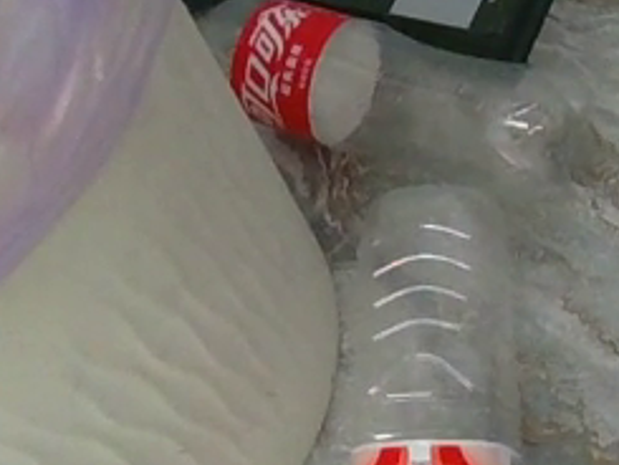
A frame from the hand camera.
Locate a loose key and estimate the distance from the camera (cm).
Loose key not visible.
